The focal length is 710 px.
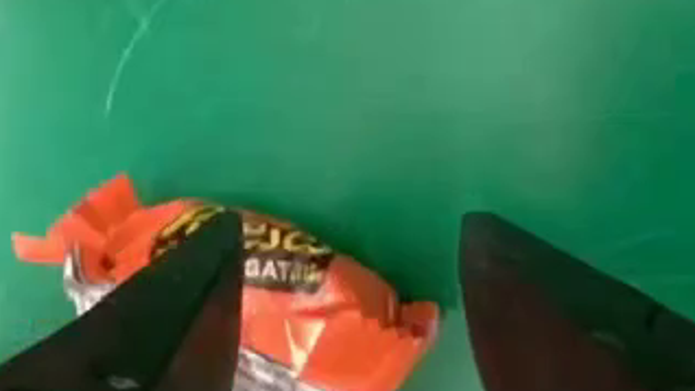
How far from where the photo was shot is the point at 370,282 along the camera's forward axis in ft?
0.406

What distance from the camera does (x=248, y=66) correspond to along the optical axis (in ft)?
0.442

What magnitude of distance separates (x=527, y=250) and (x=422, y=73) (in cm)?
4.1

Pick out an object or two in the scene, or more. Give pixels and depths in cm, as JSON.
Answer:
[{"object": "orange-red candy packet", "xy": [278, 298], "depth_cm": 12.0}]

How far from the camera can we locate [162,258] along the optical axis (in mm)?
86

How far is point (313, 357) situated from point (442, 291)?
2.5cm

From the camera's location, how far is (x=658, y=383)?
0.064 meters

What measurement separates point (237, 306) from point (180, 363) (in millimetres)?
29

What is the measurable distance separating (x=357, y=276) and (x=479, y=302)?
0.029 m

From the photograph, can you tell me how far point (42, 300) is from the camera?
0.163 m

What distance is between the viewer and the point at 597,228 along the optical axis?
117 mm

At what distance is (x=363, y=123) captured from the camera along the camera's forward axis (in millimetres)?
128

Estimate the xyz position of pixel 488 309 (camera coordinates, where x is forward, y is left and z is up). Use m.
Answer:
(0.096, -0.018, -0.014)

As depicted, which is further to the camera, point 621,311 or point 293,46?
point 293,46

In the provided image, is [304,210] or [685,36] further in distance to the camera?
[304,210]

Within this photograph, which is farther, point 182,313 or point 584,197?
point 584,197

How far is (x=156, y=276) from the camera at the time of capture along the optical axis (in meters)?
0.080

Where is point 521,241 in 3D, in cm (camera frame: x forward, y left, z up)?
(9.7, -2.2, -0.6)
